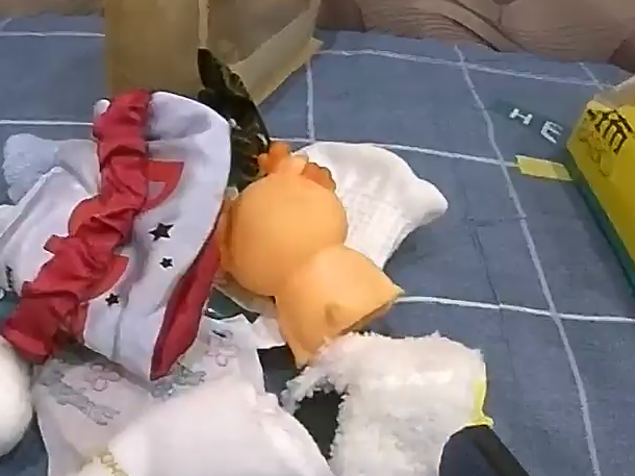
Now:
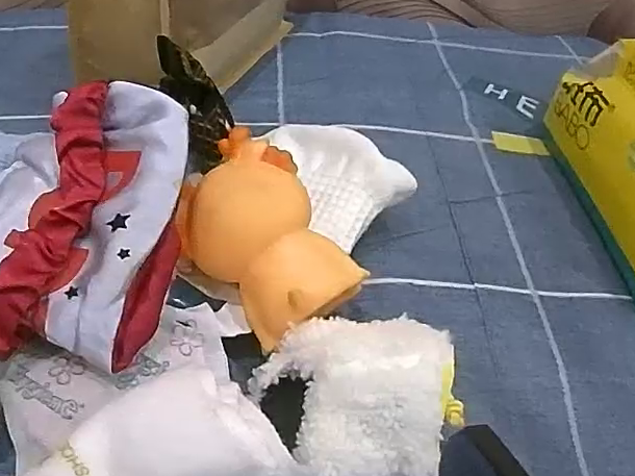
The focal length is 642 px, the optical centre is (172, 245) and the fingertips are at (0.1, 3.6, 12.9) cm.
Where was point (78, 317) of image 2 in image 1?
[117, 324]
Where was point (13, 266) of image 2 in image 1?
[53, 271]
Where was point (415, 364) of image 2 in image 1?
[448, 380]
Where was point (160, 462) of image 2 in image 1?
[199, 471]
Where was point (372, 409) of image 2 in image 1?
[405, 422]
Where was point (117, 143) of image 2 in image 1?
[159, 153]
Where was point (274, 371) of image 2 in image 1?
[308, 384]
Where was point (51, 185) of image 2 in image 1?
[91, 192]
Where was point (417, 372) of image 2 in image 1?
[450, 388]
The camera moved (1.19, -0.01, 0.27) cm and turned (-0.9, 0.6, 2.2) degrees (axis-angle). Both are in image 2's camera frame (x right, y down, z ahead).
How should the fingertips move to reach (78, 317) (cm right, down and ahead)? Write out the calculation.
Same point in image 1: (117, 324)
Lens distortion: small
Without the rotation = (117, 324) rotated by (0.9, -0.6, -2.2) degrees = (113, 316)
Parallax in x = 113 − 78 = 35 px
Pixels from centre = 113 − 172 = -59 px
Depth = (focal length × move right − pixels from centre × move ahead) ÷ parallax = (642 × 1.19 − (-59) × 0.27) ÷ 35 = (763.98 − (-15.93)) ÷ 35 = 779.91 ÷ 35 = 22.3 cm
Right of the camera = (x − centre x) × depth ÷ focal length = (78 − 172) × 22.3 ÷ 642 = -3.3 cm
Down from the camera = (y − centre y) × depth ÷ focal length = (317 − 245) × 22.3 ÷ 642 = 2.5 cm
From the fingertips = (right, down, depth) − fingertips = (-3.3, 2.5, 22.3) − (0.1, 3.6, 12.9) = (-3.4, -1.1, 9.4) cm
Between the fingers? no
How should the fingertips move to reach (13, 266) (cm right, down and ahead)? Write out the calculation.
Same point in image 1: (53, 271)
Lens distortion: too large to triangulate
Depth by eye ≈ 22.2 cm
Right of the camera = (x − centre x) × depth ÷ focal length = (13 − 172) × 22.2 ÷ 642 = -5.5 cm
Down from the camera = (y − centre y) × depth ÷ focal length = (266 − 245) × 22.2 ÷ 642 = 0.7 cm
From the fingertips = (right, down, depth) − fingertips = (-5.5, 0.7, 22.2) − (0.1, 3.6, 12.9) = (-5.6, -2.9, 9.3) cm
Between the fingers? no
